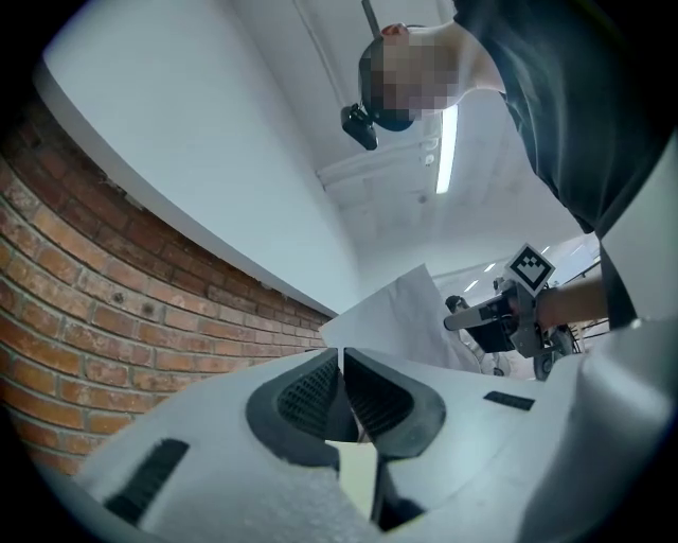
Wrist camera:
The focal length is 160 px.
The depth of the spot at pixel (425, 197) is 227.2 centimeters.
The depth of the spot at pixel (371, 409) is 7.4 centimeters.
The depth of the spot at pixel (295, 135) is 119.7 centimeters.
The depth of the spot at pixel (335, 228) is 188.3 centimeters.
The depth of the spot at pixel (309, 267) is 97.0 centimeters.
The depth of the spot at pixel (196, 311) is 40.0 centimeters.
